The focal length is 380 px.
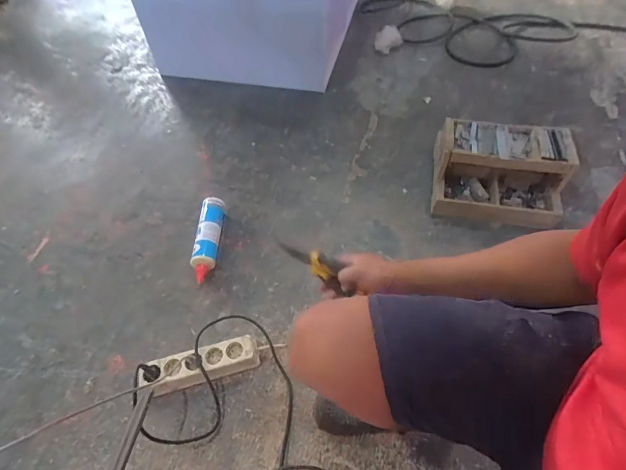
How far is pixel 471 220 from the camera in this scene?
1.087 meters

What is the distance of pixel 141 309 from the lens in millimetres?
994

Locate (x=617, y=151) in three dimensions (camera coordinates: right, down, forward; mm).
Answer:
(1005, -275, 1251)

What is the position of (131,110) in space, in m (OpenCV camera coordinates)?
(-0.754, -0.517, 1.576)

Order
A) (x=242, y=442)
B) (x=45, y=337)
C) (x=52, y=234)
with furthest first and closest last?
(x=52, y=234), (x=45, y=337), (x=242, y=442)

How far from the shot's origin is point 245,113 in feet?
4.617

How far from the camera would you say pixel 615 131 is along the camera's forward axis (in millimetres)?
1320

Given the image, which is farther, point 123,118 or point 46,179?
point 123,118

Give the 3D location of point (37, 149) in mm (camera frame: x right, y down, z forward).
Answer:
(-1052, -328, 1448)

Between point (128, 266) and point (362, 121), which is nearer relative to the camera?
point (128, 266)

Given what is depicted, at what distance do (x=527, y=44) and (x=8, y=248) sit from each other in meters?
1.973

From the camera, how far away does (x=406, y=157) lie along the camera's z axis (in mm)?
1305

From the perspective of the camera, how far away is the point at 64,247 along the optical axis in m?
1.135

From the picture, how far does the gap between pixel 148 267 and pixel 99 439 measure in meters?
0.429

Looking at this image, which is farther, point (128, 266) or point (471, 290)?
point (128, 266)

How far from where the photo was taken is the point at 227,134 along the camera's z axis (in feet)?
4.555

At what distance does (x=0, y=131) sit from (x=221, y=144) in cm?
105.0

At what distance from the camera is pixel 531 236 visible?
53.3cm

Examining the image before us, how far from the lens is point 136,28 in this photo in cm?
197.3

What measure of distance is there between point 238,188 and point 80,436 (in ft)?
2.481

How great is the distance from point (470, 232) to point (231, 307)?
699 millimetres

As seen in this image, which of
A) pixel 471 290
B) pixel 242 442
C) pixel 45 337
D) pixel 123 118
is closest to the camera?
pixel 471 290

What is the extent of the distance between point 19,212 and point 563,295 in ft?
4.934
